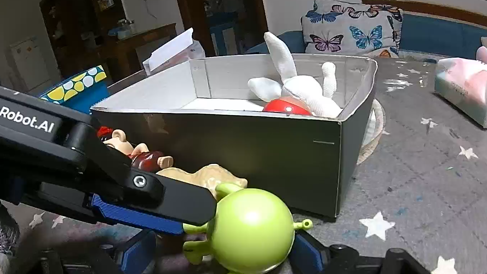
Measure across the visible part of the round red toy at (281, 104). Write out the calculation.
Real size ≈ 3.6 cm
Endpoints: (267, 103), (308, 107)
Size in pixels = √((308 - 267)² + (107 - 103)²) = 41 px
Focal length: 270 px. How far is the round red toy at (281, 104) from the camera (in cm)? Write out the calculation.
Distance from the camera = focal length · real size / size in pixels = 270 · 3.6 / 41 = 23.7 cm
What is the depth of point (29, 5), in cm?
299.9
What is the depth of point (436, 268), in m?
0.12
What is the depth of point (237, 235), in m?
0.12
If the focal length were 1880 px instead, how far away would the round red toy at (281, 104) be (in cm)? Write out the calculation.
Distance from the camera = focal length · real size / size in pixels = 1880 · 3.6 / 41 = 165.1 cm
